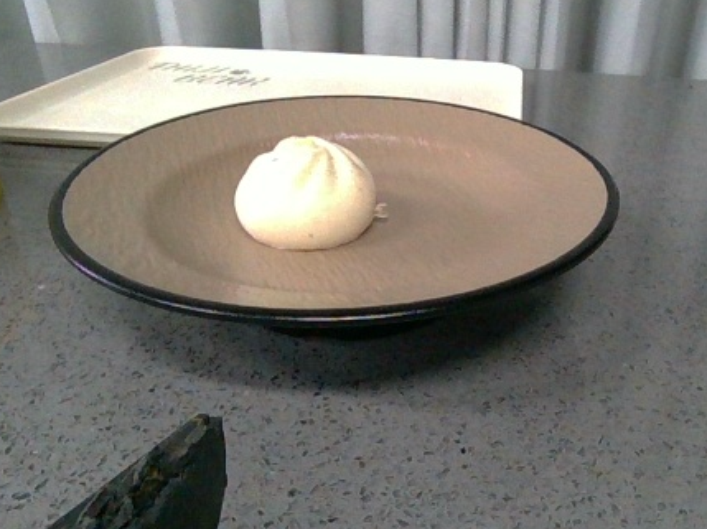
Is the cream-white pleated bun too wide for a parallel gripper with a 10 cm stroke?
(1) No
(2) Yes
1
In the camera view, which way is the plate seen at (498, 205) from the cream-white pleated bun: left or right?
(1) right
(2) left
1
